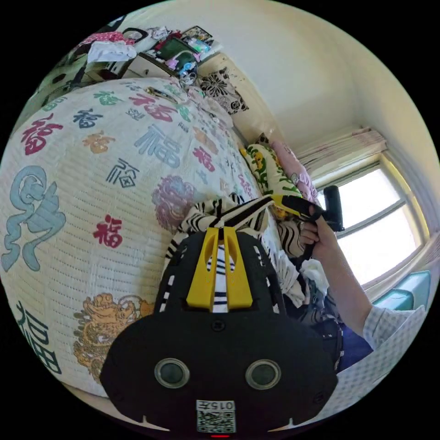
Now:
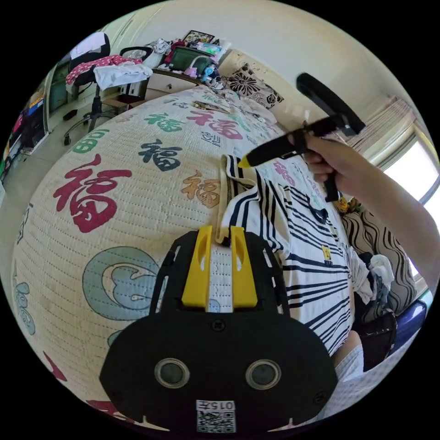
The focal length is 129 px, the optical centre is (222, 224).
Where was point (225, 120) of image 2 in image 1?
[166, 107]
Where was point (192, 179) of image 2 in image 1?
[95, 136]
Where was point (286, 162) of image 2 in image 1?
[217, 154]
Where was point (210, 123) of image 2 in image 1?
[147, 105]
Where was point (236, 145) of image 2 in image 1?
[156, 124]
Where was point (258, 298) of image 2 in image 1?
on the gripper
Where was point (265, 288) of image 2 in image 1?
on the gripper
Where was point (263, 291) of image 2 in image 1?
on the gripper
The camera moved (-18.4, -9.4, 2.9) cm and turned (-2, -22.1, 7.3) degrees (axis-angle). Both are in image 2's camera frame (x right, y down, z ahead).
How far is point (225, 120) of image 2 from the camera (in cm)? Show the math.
Same point in image 1: (166, 107)
Lens distortion: too large to triangulate
Depth by eye: about 47.9 cm
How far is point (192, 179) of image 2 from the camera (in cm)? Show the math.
Same point in image 1: (95, 136)
Lens distortion: too large to triangulate
Depth by eye: about 23.4 cm
